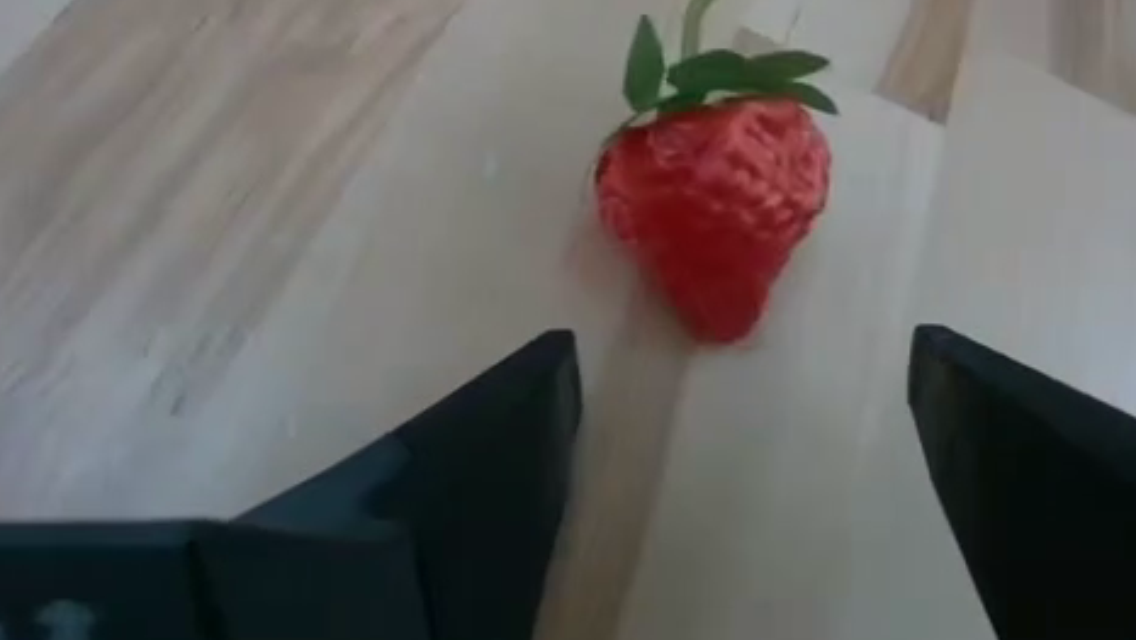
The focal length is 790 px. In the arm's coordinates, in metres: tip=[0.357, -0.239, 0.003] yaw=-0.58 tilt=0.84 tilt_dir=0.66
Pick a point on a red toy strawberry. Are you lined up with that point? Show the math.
Red toy strawberry: at (713, 166)
Where the gripper would land if it went straight down: (712, 379)
Gap right in the picture ≈ -0.011 m
Gap up in the picture ≈ 0.019 m
Picture right, in the arm's axes = (cos(yaw), sin(yaw)) = (cos(-0.58), sin(-0.58)) = (0.836, -0.548)
Picture up, in the arm's axes = (-sin(yaw), cos(yaw)) = (0.548, 0.836)
Move = gap right × picture right + gap up × picture up = -0.011 × (0.836, -0.548) + 0.019 × (0.548, 0.836) = (0.001, 0.022) m
New position = tip + move = (0.357, -0.239) + (0.001, 0.022) = (0.358, -0.217) m
Length of the move = √(0.001² + 0.022²) = 0.022 m
Lined up (within 0.02 m)? 0.022 ≥ 0.02, so no
